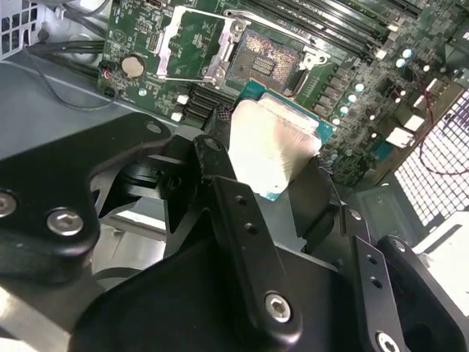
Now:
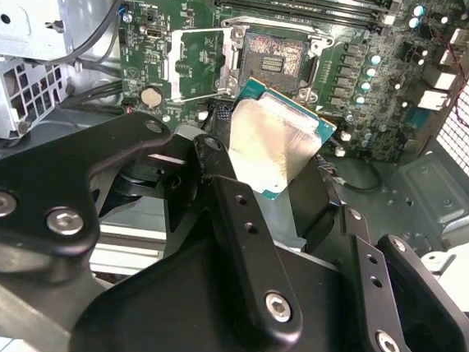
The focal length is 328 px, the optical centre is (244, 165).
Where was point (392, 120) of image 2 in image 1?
[358, 147]
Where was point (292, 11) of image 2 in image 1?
[295, 20]
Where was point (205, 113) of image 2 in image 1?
[185, 97]
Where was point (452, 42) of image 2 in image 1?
[428, 89]
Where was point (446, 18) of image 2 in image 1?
[428, 67]
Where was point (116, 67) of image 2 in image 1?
[101, 25]
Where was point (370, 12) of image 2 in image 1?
[365, 42]
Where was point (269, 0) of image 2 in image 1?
[277, 3]
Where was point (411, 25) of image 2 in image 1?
[398, 64]
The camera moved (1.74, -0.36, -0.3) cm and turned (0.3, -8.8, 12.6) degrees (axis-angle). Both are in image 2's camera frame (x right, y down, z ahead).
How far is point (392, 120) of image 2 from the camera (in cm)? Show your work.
Same point in image 1: (358, 147)
Lens distortion: small
Corrected for the turn = (358, 147) rotated by (-0.3, 8.8, -12.6) degrees = (410, 116)
Shift in x = 410 - 392 = 18 px
Pixels from centre = 410 - 244 = 166 px
Depth = (focal length * move right - pixels from centre * move ahead) / shift = (328 * 1.74 - 166 * (-0.3)) / 18 = (570.72 - (-49.8)) / 18 = 620.52 / 18 = 34.5 cm
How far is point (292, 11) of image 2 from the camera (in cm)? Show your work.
Same point in image 1: (295, 20)
Lens distortion: small
Corrected for the turn = (295, 20) rotated by (-0.3, 8.8, -12.6) degrees = (313, 4)
Shift in x = 313 - 292 = 21 px
Pixels from centre = 313 - 244 = 69 px
Depth = (focal length * move right - pixels from centre * move ahead) / shift = (328 * 1.74 - 69 * (-0.3)) / 21 = (570.72 - (-20.7)) / 21 = 591.42 / 21 = 28.2 cm
